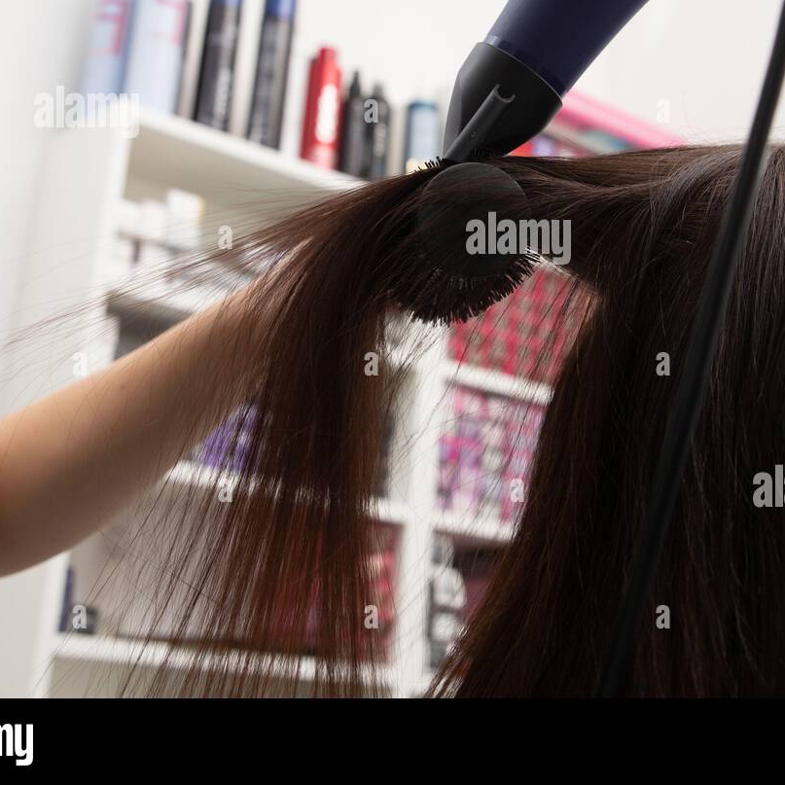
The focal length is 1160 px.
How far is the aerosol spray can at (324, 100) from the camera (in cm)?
182.7
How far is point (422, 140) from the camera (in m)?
1.92
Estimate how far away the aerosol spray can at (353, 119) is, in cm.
183.8
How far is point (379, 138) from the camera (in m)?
1.87
